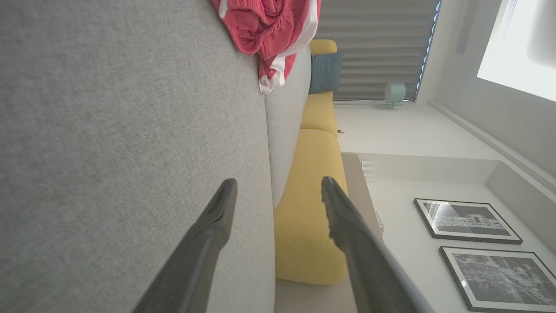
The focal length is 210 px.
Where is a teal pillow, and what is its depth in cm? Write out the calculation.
Location: (325, 62)
Edges: (324, 90), (327, 54)
Size in the image = √((327 - 324)² + (90 - 54)²) = 36 px
Real size ≈ 42.5 cm
Depth = focal length × real size / size in the image = 210 × 42.5 / 36 = 247.9 cm
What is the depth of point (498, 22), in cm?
213.4
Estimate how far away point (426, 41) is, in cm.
307.3
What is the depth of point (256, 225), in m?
0.35
